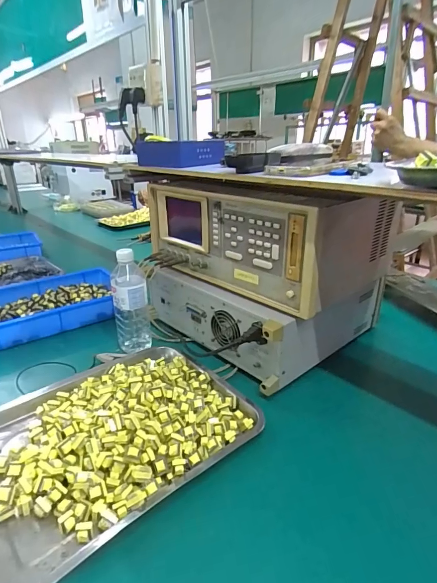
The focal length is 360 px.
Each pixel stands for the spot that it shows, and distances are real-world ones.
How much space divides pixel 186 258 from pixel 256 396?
31.7 cm

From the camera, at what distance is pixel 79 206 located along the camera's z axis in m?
2.205

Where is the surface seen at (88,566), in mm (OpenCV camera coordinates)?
(-134, 282, 366)

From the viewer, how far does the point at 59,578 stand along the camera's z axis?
34.5cm

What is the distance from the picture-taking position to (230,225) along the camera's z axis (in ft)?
2.046

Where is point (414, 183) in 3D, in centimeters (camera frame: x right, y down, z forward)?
(20.6, -11.3, 37.4)

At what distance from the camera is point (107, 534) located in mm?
379

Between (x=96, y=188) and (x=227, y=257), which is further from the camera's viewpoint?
(x=96, y=188)

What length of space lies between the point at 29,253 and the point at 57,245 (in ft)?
1.136

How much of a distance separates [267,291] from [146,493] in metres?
0.348

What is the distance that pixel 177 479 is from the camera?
440mm

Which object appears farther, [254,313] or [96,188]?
[96,188]

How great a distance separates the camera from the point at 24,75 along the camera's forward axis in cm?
185.4

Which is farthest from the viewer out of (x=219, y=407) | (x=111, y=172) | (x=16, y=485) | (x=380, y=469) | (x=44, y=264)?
(x=44, y=264)

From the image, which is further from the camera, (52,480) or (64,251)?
(64,251)

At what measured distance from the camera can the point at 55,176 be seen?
8.363 ft

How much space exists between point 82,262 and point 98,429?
1.182 m

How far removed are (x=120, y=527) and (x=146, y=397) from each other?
6.25 inches

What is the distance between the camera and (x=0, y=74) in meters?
2.115

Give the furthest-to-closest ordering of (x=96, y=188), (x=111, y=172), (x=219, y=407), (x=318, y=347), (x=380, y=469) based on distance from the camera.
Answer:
(x=96, y=188)
(x=111, y=172)
(x=318, y=347)
(x=219, y=407)
(x=380, y=469)

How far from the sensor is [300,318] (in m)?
0.560

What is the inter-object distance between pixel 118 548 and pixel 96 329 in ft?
1.717

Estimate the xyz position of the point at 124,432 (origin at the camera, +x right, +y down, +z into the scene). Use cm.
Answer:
(-12.1, 18.2, 46.0)
